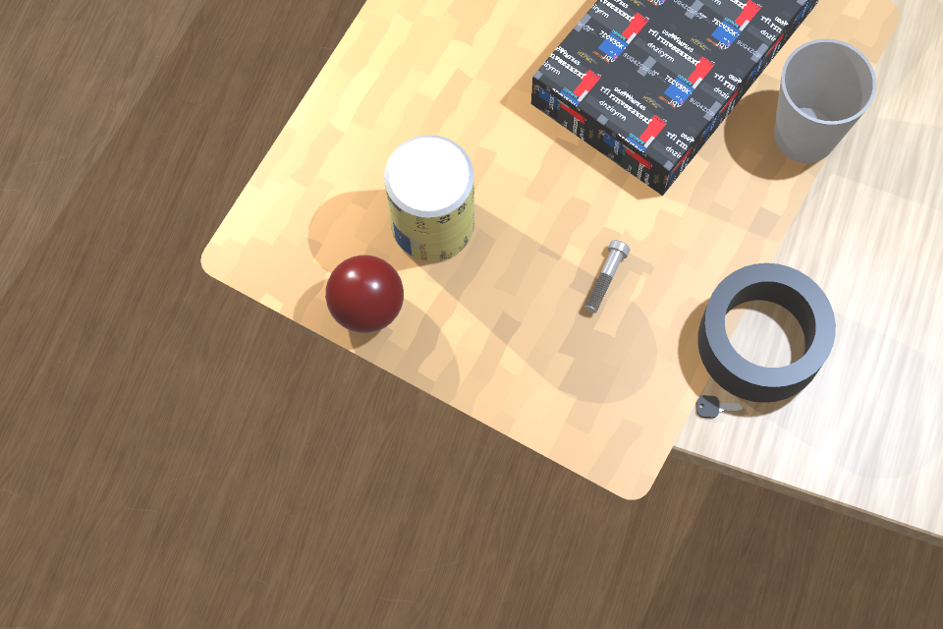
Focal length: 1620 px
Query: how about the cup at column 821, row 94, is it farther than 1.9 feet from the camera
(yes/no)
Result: yes
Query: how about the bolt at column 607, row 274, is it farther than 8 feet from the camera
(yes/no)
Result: no
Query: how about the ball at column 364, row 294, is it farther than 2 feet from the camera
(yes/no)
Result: yes
